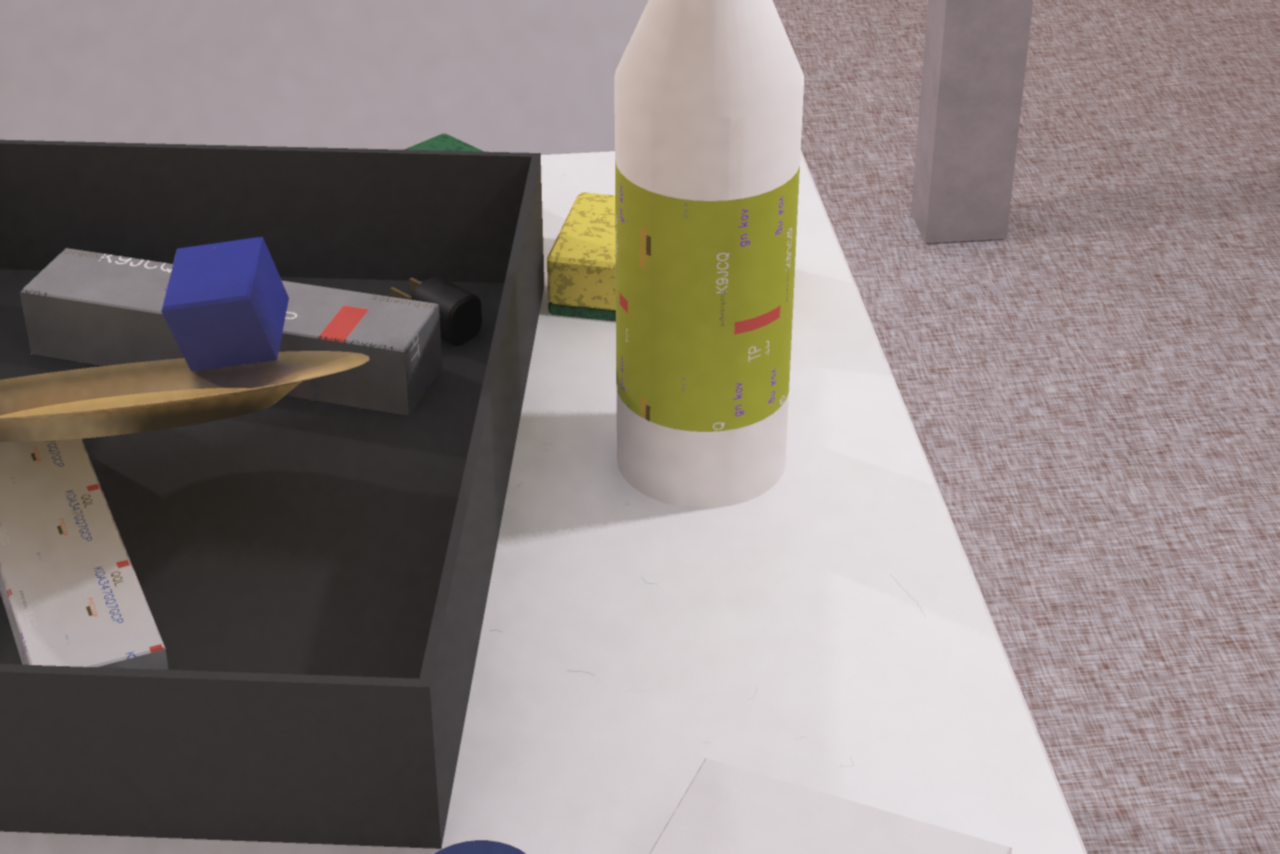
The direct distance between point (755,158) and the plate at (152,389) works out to 28 centimeters.
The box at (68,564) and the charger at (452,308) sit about 26 centimeters from each other.
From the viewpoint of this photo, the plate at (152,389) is 91 centimeters away.
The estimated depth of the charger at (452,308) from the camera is 100 centimeters.
